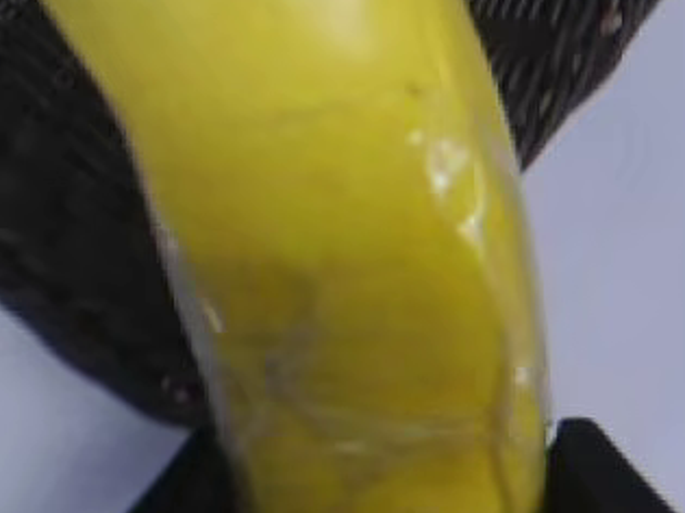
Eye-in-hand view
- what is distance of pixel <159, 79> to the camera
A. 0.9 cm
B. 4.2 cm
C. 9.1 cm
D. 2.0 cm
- C
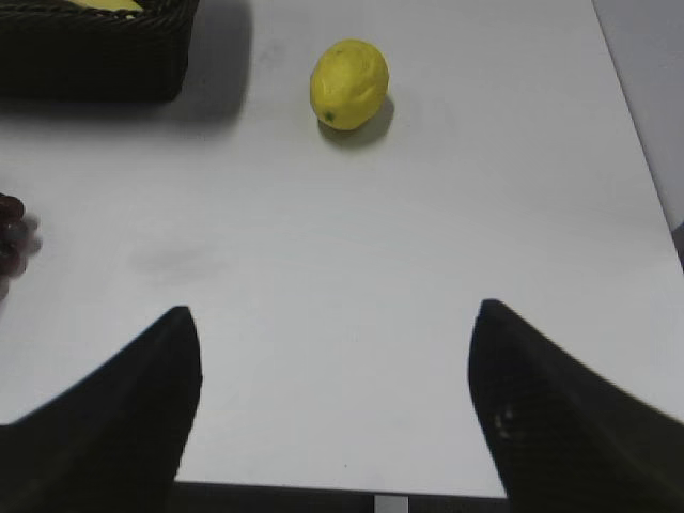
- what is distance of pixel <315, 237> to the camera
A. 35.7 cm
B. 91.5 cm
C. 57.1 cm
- A
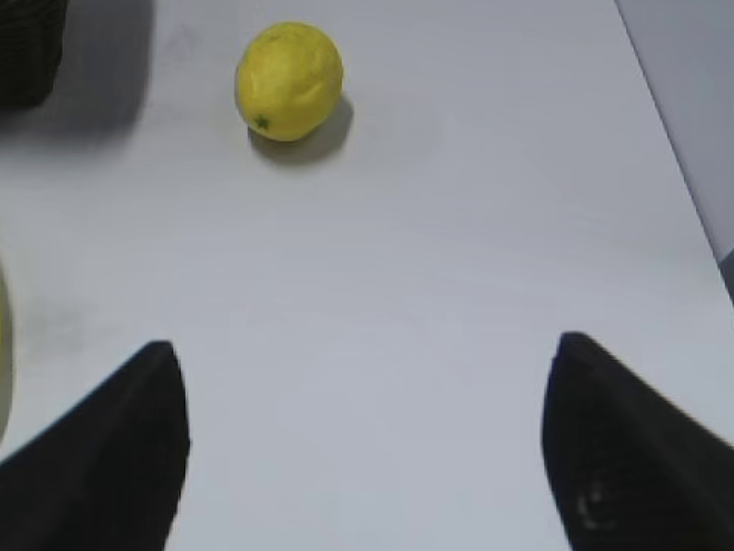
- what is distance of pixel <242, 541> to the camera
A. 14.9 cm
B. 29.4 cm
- B
